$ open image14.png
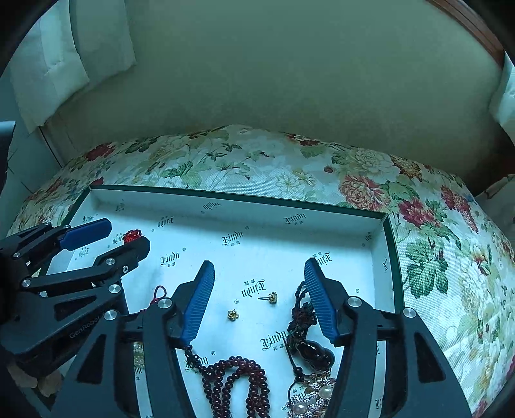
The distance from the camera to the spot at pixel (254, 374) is 0.094 metres.
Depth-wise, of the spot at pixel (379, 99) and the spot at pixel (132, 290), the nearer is the spot at pixel (132, 290).
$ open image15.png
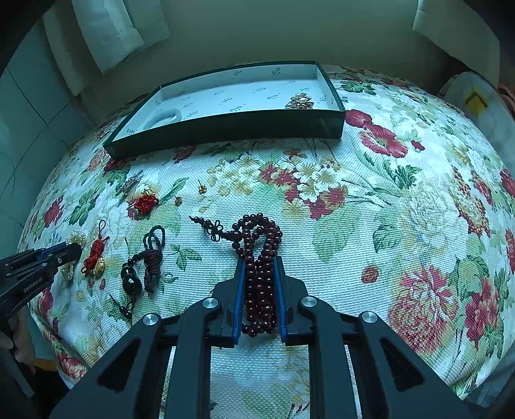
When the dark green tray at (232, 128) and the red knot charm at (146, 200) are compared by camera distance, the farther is the dark green tray.
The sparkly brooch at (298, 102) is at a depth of 0.213 metres.
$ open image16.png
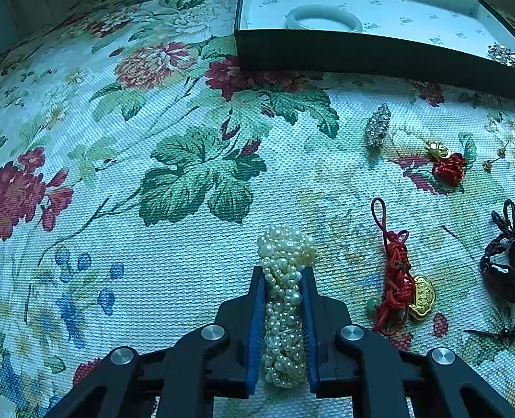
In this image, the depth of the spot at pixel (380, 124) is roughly 0.159 metres.
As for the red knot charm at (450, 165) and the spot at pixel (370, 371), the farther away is the red knot charm at (450, 165).
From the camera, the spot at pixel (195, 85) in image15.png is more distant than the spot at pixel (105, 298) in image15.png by 0.198 metres.
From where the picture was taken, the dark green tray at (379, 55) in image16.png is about 0.177 metres away.
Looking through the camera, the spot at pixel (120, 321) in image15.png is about 0.117 metres away.
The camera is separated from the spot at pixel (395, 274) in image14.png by 0.113 metres.
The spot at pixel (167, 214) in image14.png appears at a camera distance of 0.184 metres.
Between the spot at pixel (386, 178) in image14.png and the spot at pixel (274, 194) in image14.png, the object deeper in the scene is the spot at pixel (386, 178) in image14.png.
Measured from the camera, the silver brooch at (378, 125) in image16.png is 0.159 metres away.
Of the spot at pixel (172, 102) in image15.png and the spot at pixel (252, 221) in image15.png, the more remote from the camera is the spot at pixel (172, 102) in image15.png.
